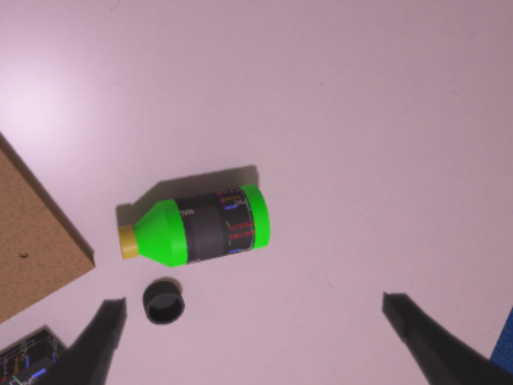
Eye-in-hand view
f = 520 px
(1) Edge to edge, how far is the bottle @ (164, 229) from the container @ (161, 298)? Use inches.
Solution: 1.8
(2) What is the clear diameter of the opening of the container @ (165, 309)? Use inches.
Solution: 1.4
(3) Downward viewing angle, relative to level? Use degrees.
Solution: 55
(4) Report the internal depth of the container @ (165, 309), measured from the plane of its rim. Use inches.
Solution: 0.8
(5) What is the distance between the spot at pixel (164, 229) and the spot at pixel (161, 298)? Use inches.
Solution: 5.0
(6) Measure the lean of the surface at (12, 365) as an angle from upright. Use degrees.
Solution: 0
